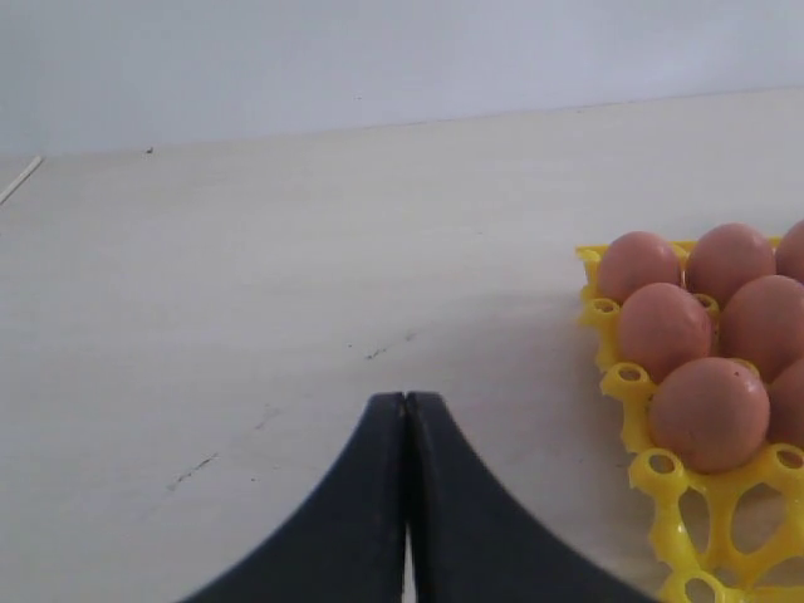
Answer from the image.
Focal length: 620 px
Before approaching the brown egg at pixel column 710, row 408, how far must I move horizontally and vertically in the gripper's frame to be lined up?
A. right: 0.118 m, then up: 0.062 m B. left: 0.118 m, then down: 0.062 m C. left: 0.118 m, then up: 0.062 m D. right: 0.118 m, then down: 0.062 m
D

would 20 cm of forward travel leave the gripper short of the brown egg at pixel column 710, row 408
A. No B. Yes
A

